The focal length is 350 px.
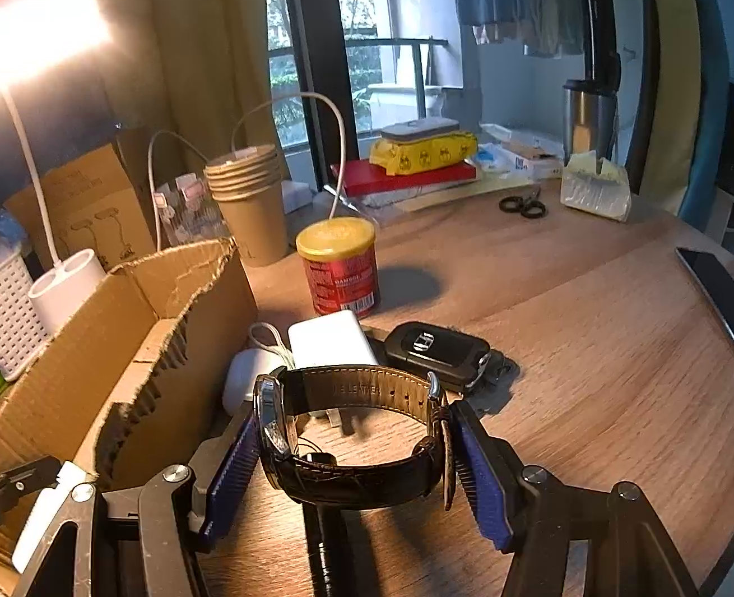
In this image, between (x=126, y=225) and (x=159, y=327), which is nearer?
(x=159, y=327)

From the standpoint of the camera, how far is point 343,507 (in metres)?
0.089

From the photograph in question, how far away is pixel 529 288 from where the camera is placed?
0.880ft

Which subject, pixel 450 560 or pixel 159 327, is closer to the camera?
pixel 450 560

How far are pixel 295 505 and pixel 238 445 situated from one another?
0.092m

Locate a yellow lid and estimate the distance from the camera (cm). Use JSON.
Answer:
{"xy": [336, 238], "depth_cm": 24.1}

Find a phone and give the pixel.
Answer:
(726,300)

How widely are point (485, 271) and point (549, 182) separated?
28.2 cm

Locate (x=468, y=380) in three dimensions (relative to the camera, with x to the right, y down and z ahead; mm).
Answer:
(56, 45, 181)

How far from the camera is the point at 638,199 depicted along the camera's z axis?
400 mm

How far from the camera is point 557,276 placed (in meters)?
0.276

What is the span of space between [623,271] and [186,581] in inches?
14.67

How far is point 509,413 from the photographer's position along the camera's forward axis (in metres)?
0.179

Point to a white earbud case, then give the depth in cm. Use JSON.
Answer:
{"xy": [246, 373], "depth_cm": 19.9}

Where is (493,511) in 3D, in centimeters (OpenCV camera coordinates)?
(3.0, 4.9, 6.5)

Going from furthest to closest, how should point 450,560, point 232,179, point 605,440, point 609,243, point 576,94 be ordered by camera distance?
point 576,94
point 609,243
point 232,179
point 605,440
point 450,560

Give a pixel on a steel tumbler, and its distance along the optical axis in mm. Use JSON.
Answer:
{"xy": [586, 115], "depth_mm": 385}

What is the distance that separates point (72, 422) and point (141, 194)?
237 mm

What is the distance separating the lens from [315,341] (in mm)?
209

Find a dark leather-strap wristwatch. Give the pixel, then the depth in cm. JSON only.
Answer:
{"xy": [353, 468], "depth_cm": 8.4}

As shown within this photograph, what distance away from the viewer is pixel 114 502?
0.188ft

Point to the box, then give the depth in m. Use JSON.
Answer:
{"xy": [134, 351], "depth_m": 0.247}

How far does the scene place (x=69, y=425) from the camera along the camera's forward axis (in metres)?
0.166
